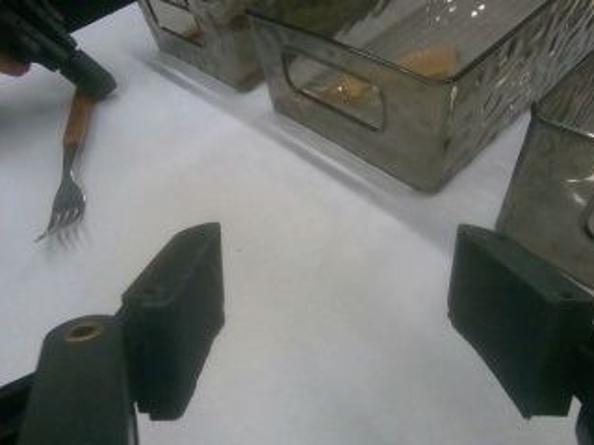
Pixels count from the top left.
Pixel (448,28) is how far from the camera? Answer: Roughly 13.4 inches.
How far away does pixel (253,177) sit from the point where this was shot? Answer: Roughly 10.7 inches.
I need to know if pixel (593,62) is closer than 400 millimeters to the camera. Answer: Yes.
